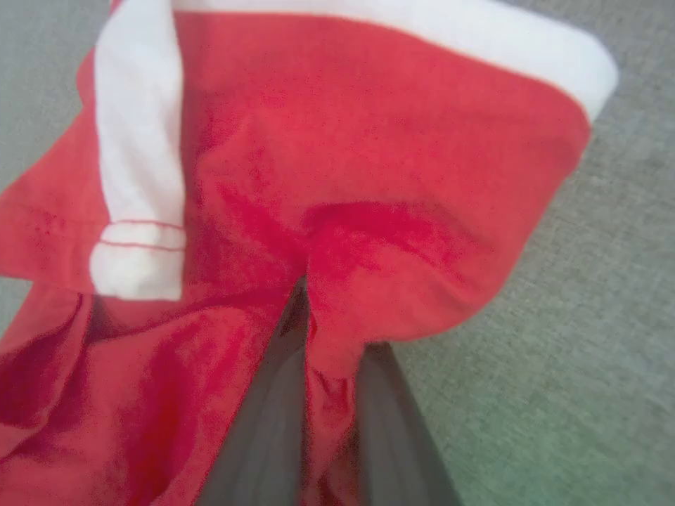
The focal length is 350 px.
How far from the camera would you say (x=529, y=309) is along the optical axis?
0.317ft

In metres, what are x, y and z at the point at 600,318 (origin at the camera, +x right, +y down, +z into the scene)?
(0.067, 0.017, 0.092)

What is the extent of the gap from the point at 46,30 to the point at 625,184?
28.3cm

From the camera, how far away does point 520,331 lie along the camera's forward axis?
0.318 feet

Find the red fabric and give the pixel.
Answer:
(358, 140)

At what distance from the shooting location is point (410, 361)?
0.345ft

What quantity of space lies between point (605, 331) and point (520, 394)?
0.087 feet

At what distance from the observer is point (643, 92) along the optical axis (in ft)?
0.305

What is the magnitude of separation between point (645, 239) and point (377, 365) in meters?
0.075

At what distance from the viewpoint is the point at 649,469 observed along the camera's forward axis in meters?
0.086

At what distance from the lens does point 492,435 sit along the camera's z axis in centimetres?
9.7

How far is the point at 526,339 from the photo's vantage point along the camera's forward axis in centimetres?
9.6

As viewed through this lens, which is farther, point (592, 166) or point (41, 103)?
point (41, 103)

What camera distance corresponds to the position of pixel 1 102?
195 millimetres

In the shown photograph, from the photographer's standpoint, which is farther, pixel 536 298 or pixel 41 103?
pixel 41 103

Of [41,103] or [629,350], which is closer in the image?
[629,350]

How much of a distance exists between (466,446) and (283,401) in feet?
0.209

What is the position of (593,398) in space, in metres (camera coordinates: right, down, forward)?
(0.065, 0.037, 0.091)
